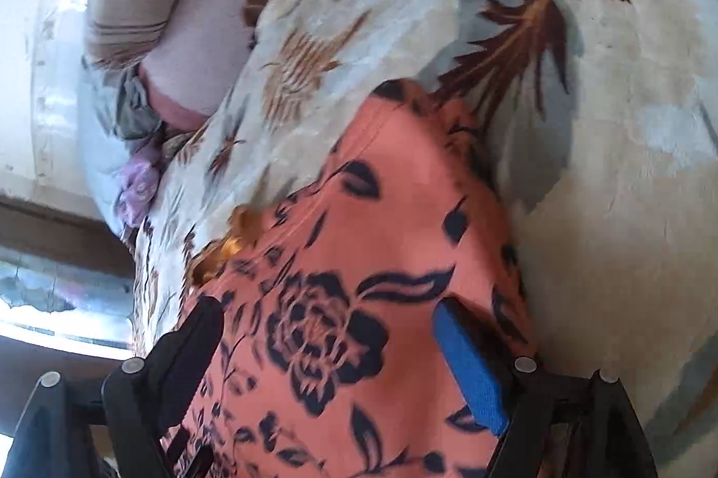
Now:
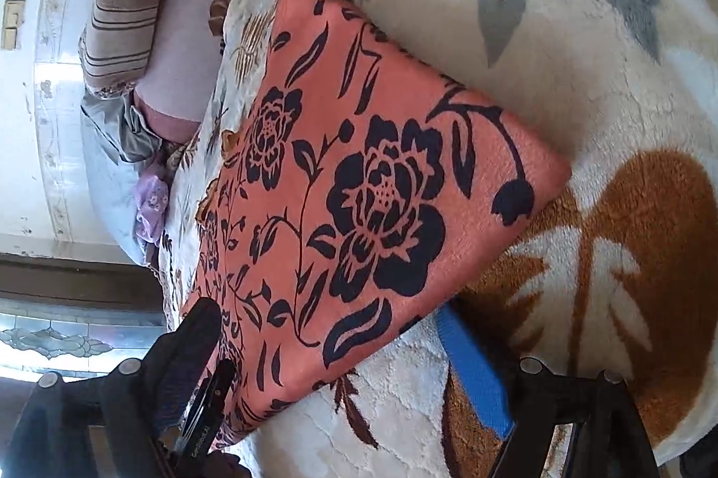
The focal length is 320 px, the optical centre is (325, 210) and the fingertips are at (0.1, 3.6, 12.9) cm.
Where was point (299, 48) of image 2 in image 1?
[393, 236]
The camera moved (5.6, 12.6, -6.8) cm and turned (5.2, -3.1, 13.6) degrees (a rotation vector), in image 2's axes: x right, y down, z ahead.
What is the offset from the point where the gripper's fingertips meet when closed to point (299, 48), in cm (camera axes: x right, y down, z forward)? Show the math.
In image 1: (393, 236)
Lens distortion: too large to triangulate
Depth ≈ 18.6 cm
Right of the camera ≈ -1.7 cm
Down from the camera ≈ -10.5 cm
From the fingertips = (right, down, depth) - fingertips = (-1.7, -10.5, 18.6) - (0.1, 3.6, 12.9) = (-1.8, -14.1, 5.7) cm
Would the fingertips close on that exact spot? no
